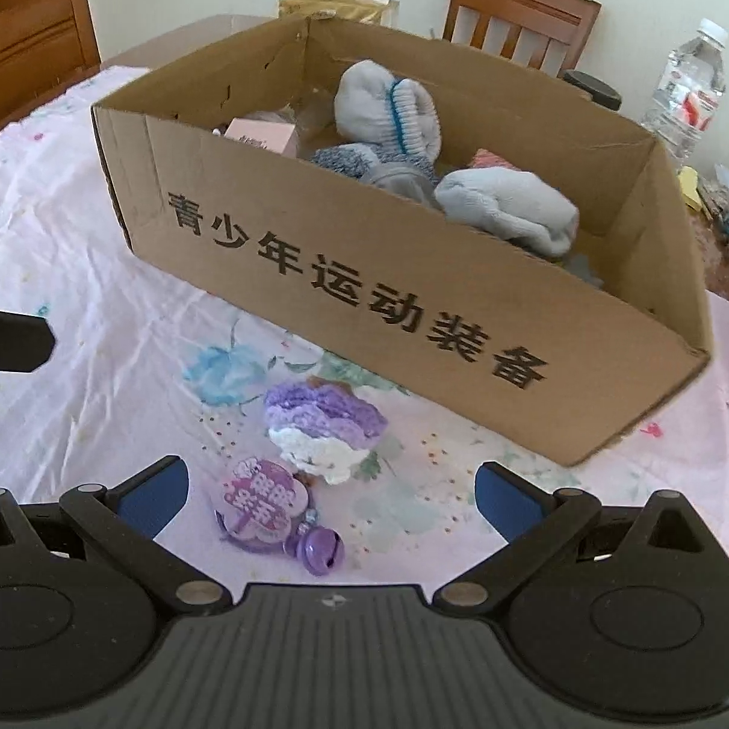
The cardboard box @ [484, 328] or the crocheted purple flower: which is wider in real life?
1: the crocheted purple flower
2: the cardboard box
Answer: 2: the cardboard box
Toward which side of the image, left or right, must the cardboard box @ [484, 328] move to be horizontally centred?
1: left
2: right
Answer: 1: left
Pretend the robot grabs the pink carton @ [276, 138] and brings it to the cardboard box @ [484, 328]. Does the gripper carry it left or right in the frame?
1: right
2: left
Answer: 1: right
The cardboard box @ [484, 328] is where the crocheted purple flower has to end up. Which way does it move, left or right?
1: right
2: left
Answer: 1: right
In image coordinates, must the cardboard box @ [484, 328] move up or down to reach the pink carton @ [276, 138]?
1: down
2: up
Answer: 2: up
